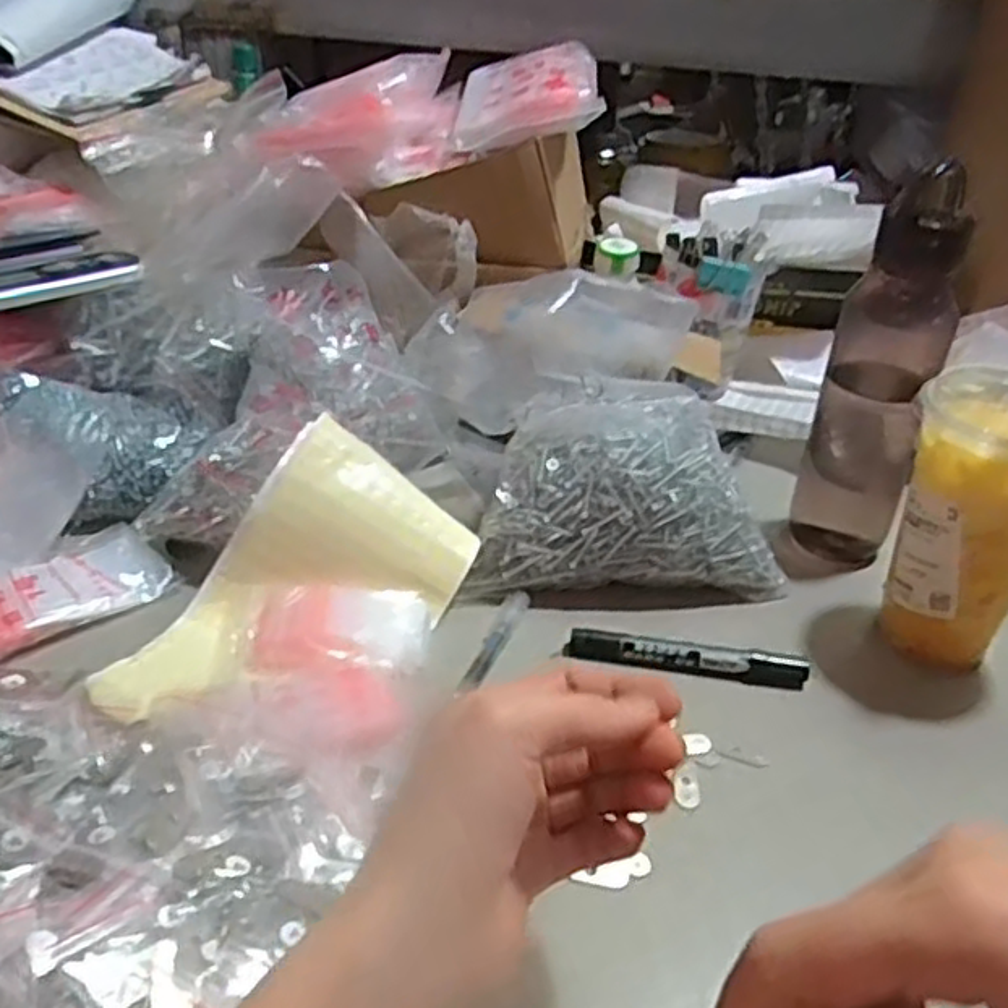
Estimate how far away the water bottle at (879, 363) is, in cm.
59.1
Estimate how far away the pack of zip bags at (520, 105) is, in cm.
75.5
